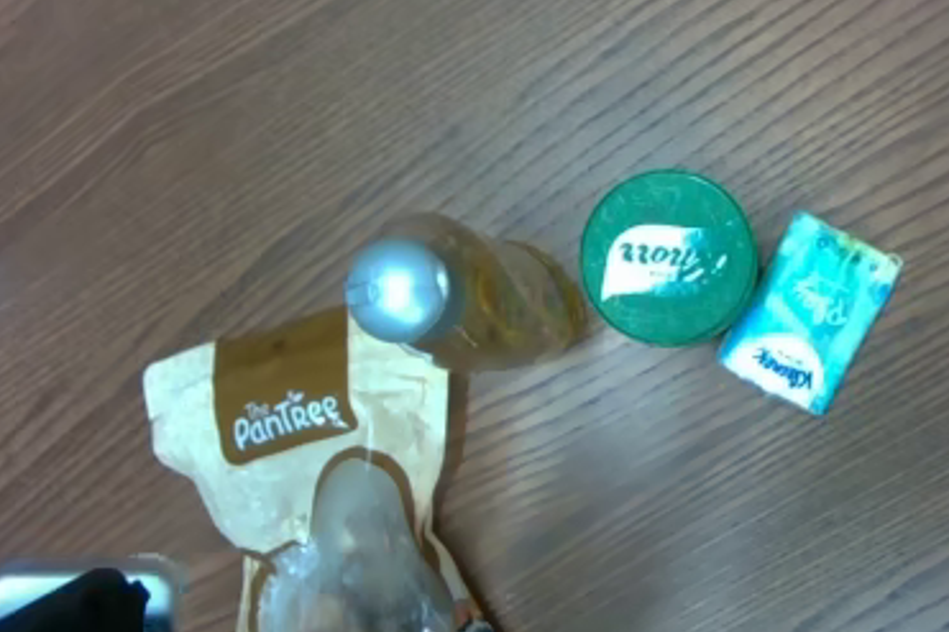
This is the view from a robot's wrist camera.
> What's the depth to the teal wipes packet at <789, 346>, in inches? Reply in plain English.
The camera is separated from the teal wipes packet at <789, 346> by 14in.
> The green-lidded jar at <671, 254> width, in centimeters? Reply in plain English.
Edge to edge, the green-lidded jar at <671, 254> spans 6cm.
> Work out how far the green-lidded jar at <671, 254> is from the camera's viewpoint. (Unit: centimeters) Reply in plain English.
The camera sees the green-lidded jar at <671, 254> at a depth of 30cm.
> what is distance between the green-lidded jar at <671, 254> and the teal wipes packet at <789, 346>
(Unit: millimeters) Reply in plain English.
The green-lidded jar at <671, 254> and the teal wipes packet at <789, 346> are 84mm apart.
